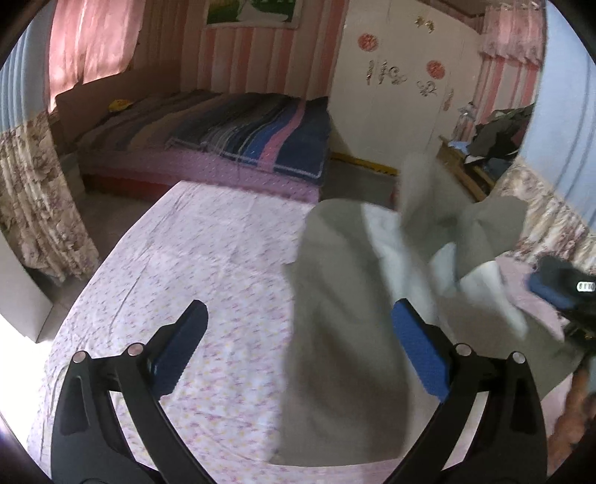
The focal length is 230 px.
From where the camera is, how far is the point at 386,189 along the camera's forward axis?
7.133 feet

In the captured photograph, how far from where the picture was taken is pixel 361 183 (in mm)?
2156

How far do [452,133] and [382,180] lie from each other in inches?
41.03

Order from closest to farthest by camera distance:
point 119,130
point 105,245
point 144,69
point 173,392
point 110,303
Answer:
point 173,392 → point 110,303 → point 105,245 → point 119,130 → point 144,69

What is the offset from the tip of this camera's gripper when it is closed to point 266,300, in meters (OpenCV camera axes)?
(-0.038, 0.040, 0.143)

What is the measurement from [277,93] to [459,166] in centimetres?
233.9

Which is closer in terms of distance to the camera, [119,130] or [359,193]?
[119,130]

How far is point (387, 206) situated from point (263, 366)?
1.948 metres

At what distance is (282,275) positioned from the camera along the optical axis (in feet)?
1.000

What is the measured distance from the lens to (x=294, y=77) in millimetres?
2400

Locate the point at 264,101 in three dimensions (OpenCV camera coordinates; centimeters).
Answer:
(-34.6, -141.5, 207.0)

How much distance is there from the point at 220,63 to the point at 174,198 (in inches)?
120.89

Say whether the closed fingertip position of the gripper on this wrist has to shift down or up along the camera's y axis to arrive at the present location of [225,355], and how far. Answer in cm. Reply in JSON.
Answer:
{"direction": "down", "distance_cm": 8.9}

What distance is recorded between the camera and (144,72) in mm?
1744

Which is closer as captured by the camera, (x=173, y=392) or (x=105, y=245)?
(x=173, y=392)

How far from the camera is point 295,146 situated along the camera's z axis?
118.5 cm

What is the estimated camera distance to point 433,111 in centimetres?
188.5

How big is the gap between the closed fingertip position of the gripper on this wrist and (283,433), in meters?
0.150

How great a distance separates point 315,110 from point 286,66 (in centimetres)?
97.0

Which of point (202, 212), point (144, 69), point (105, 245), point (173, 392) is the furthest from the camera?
point (144, 69)

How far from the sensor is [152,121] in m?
1.334

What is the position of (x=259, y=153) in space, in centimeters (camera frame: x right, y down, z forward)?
(-20.1, -43.9, 113.0)

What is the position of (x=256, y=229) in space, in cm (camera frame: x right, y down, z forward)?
(-6.7, -1.4, 36.3)

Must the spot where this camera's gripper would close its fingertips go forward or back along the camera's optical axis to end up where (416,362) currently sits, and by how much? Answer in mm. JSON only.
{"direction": "back", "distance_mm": 53}

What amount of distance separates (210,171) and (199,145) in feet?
0.543

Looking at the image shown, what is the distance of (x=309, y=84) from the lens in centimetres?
244.7

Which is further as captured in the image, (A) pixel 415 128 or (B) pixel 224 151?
(A) pixel 415 128
